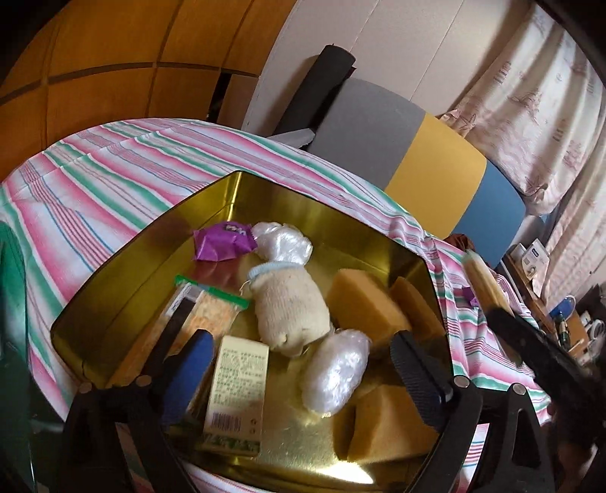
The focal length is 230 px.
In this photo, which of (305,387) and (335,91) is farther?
(335,91)

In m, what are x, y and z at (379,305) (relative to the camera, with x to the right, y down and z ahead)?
(0.063, 0.033, 0.179)

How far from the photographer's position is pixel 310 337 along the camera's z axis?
15.5 cm

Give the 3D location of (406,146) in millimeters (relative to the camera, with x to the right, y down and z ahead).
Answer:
(440, -496, 814)

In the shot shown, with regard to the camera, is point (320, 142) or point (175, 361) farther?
point (320, 142)

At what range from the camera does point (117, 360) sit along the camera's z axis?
0.116 meters

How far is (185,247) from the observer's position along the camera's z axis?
0.702 ft

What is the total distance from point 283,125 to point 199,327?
1098mm

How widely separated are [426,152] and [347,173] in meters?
0.611

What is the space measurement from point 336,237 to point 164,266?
0.675 feet

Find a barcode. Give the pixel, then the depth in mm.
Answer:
[226, 421], 95 mm

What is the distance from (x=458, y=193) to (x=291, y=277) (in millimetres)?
1011

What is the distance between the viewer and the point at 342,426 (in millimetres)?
145

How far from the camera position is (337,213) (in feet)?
0.921

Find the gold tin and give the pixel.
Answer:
[295,212]

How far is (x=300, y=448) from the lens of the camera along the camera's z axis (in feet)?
0.405

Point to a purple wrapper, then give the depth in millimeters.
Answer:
(224, 241), 200 millimeters

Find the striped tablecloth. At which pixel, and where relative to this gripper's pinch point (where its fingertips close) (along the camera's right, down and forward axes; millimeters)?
[114, 178], offset (-268, -159, 106)

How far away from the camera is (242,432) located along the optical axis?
9.3 cm

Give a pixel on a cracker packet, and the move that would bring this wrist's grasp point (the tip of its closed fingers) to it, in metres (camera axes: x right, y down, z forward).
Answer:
(212, 311), offset (-0.061, -0.003, 0.021)

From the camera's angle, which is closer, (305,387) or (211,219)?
(305,387)

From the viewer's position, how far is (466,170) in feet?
2.557
